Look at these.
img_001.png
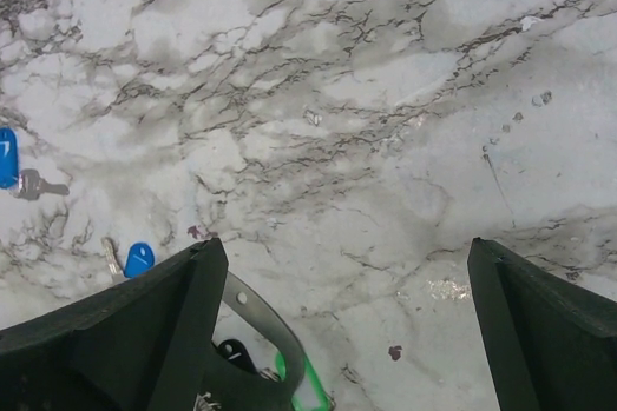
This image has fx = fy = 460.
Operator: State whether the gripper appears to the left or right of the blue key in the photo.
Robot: Right.
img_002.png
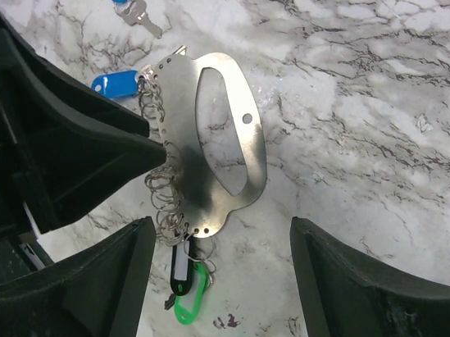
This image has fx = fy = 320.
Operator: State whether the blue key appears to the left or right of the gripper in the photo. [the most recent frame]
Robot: Left.
